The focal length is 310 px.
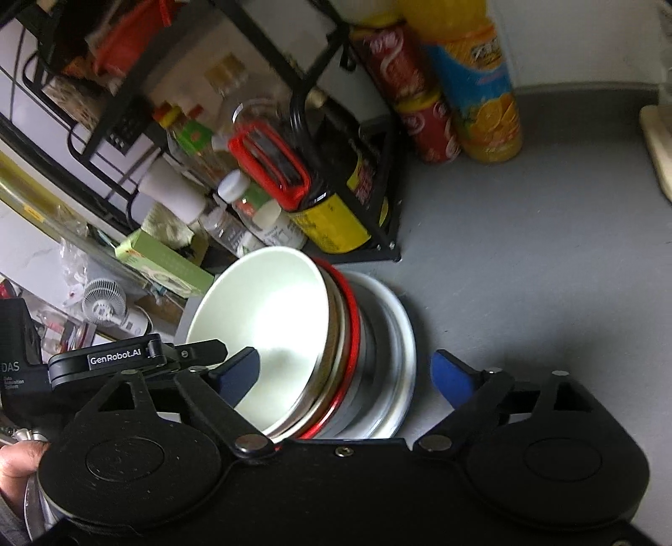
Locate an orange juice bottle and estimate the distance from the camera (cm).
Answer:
[479,84], 24.0 cm

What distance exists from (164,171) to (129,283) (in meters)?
1.062

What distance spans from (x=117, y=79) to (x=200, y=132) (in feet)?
0.467

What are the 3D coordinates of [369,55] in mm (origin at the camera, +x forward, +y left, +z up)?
(274, -30, 234)

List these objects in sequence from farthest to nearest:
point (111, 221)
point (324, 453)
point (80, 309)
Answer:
point (80, 309)
point (111, 221)
point (324, 453)

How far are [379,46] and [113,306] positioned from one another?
56.22 inches

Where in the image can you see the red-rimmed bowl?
[355,332]

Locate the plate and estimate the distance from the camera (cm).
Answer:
(399, 349), 24.6 cm

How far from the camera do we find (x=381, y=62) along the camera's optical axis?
27.6 cm

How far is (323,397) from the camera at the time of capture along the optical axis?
0.183 m

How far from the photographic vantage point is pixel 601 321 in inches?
7.55

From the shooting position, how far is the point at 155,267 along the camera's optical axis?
462 mm

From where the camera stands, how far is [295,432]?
18.3cm

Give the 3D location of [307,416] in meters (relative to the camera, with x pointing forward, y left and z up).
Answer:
(0.183, 0.021, -0.089)

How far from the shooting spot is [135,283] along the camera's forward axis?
46.78 inches

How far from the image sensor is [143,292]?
1219 mm

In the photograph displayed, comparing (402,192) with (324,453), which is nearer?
(324,453)

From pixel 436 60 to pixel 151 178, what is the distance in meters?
0.390

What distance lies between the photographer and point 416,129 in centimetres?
33.9

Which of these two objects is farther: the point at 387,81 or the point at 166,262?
the point at 166,262
